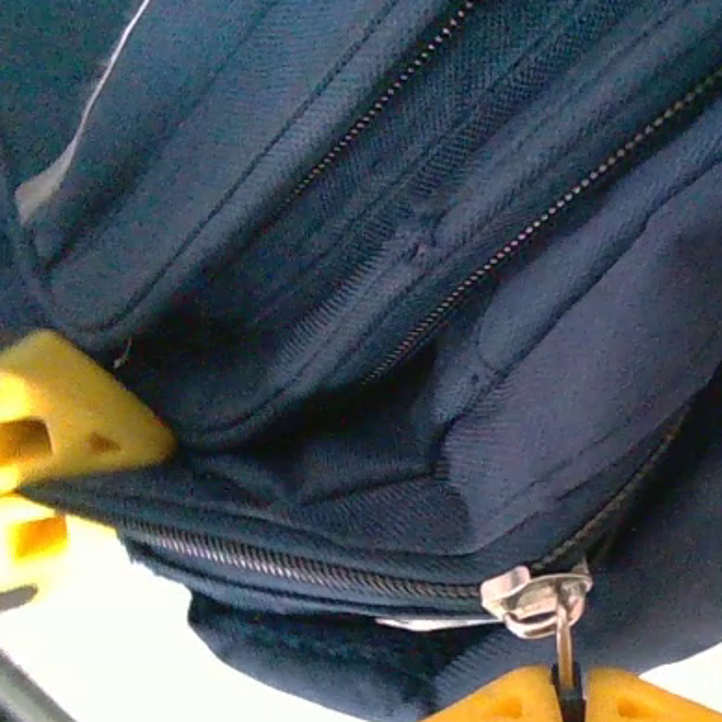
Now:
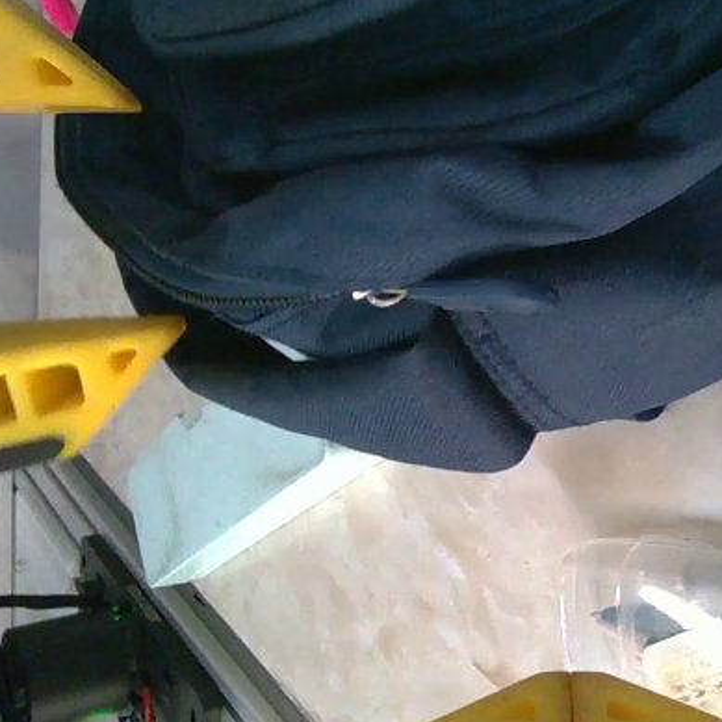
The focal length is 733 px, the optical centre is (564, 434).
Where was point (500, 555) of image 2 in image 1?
hidden
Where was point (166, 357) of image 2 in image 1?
moved
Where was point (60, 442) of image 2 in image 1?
moved
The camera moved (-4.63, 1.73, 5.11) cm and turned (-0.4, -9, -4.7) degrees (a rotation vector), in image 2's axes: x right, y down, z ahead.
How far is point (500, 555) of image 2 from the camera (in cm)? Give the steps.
Same point in image 1: hidden, so can't triangulate
Depth by eye ≈ 22.6 cm
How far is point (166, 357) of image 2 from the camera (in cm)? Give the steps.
Same point in image 1: it moved, so can't triangulate
Depth by eye ≈ 17.7 cm
